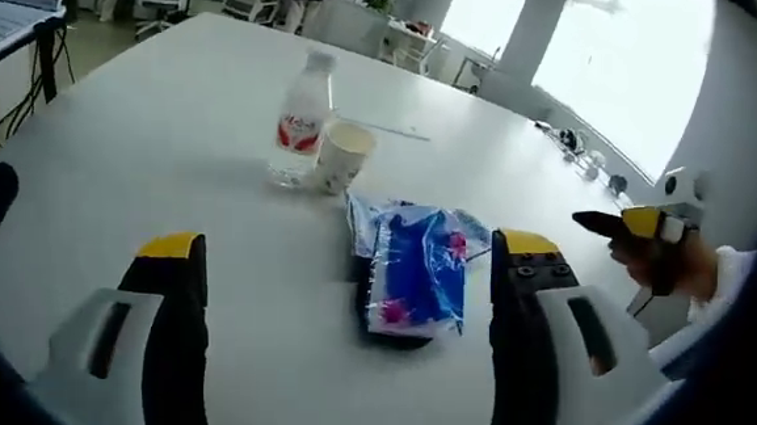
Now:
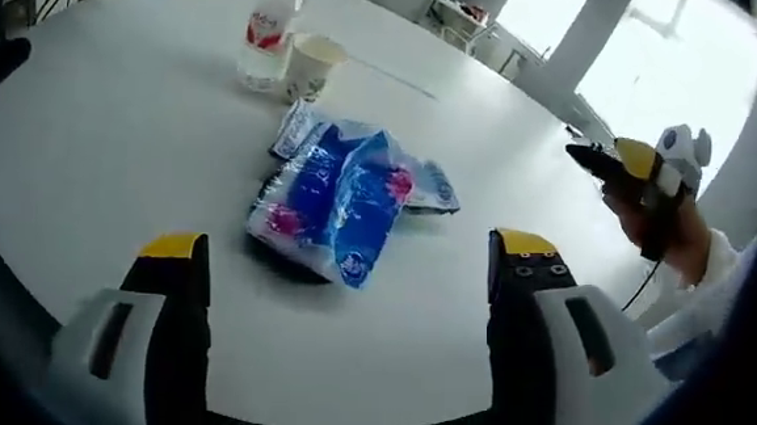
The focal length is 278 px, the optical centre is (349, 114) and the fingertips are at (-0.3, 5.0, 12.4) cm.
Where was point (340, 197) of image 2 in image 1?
[434, 277]
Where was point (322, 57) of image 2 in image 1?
[355, 147]
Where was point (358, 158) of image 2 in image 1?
[430, 237]
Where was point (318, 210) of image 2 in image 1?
[414, 291]
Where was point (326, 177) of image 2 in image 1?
[410, 262]
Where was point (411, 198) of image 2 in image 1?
[467, 252]
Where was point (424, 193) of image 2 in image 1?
[469, 242]
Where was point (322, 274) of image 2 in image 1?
[433, 338]
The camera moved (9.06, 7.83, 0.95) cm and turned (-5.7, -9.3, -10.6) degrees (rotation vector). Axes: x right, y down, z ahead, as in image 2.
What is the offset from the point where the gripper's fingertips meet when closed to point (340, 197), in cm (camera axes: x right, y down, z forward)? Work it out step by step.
Same point in image 1: (434, 277)
Lens distortion: too large to triangulate
Depth by eye ≈ 20.3 cm
Right of the camera ≈ -0.7 cm
Down from the camera ≈ 6.3 cm
Offset = (right, down, depth) - fingertips = (-0.7, 6.3, 20.3) - (-0.3, 5.0, 12.4) = (-0.4, 1.3, 7.9) cm
Would closing now pinch that exact spot? no
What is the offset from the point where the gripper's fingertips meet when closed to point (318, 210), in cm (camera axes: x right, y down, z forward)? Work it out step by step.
Same point in image 1: (414, 291)
Lens distortion: too large to triangulate
Depth by eye ≈ 19.8 cm
Right of the camera ≈ -2.3 cm
Down from the camera ≈ 7.2 cm
Offset = (right, down, depth) - fingertips = (-2.3, 7.2, 19.8) - (-0.3, 5.0, 12.4) = (-2.0, 2.2, 7.4) cm
Would closing now pinch that exact spot? no
